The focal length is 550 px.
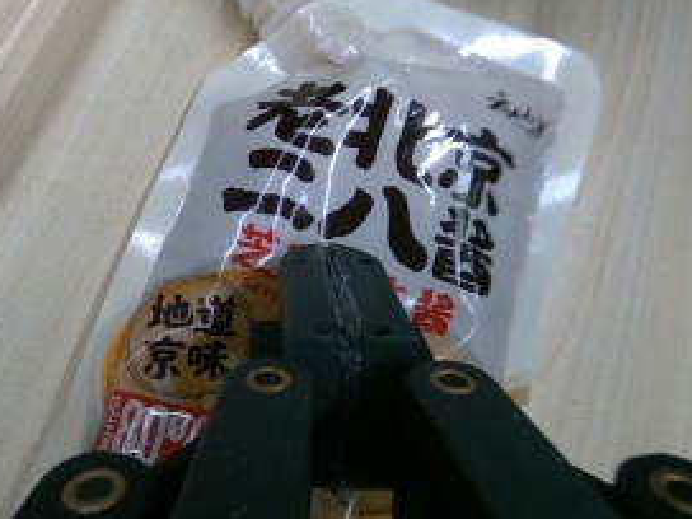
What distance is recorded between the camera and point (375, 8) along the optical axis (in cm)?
13.2

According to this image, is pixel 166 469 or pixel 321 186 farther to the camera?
pixel 321 186

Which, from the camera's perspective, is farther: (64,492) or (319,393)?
(319,393)

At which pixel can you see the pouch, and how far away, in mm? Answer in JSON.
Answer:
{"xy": [400, 143], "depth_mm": 116}

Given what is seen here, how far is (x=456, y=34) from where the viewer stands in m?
0.135

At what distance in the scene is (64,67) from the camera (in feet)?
0.399

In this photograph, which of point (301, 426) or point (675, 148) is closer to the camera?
point (301, 426)

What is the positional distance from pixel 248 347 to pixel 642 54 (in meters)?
0.151

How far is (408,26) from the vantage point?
0.429 feet

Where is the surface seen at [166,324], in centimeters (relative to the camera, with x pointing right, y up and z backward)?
(-3.1, -1.1, -9.3)

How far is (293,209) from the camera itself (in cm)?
10.1

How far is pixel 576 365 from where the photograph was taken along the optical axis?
0.134 metres

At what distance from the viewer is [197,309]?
0.287 feet

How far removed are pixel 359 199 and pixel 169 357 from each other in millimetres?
45

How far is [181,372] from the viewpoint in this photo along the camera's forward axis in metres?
0.088

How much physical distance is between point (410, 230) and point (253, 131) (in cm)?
3.8

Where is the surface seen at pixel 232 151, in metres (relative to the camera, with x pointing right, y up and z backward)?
(-0.024, 0.022, -0.113)

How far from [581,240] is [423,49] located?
0.201 ft
